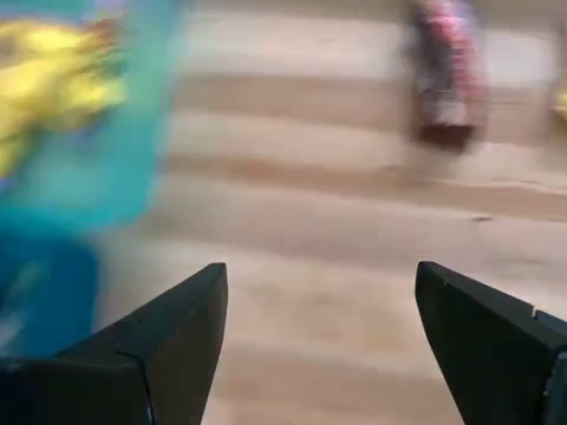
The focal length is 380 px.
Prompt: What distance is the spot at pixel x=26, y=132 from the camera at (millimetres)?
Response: 262 millimetres

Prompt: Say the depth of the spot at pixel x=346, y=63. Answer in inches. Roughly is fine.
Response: 10 inches

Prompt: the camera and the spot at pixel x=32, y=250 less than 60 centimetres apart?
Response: Yep

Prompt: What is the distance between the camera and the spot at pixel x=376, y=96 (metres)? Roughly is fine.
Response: 0.24 metres

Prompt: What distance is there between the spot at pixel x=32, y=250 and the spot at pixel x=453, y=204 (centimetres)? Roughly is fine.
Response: 28 centimetres

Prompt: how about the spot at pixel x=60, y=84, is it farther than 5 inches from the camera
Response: Yep

